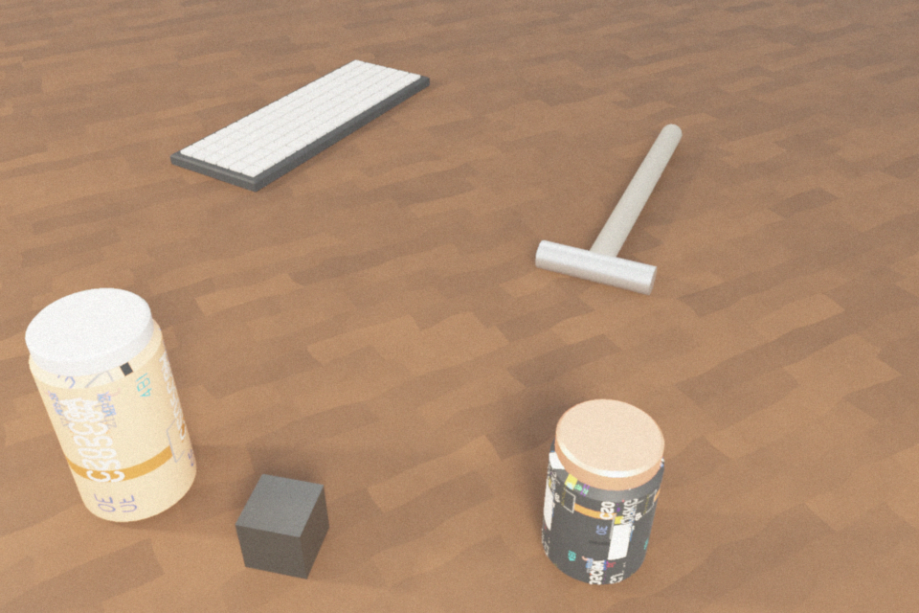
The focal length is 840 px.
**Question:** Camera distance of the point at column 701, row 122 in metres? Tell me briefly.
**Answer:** It's 1.086m away.

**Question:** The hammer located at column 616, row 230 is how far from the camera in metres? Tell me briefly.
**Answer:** The depth is 0.825m.

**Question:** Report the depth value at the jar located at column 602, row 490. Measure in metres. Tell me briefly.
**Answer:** Roughly 0.479m.

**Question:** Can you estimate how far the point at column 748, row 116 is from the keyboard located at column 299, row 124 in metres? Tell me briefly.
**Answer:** About 0.579m apart.

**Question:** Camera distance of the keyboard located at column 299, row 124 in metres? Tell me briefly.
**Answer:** The camera is 1.035m from the keyboard located at column 299, row 124.

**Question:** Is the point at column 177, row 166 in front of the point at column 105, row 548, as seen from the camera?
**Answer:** No

